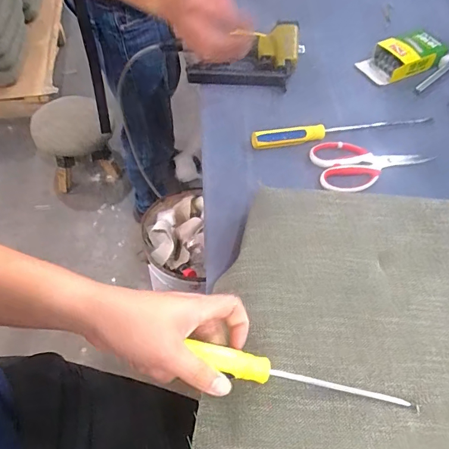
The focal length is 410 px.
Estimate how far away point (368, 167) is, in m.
0.62
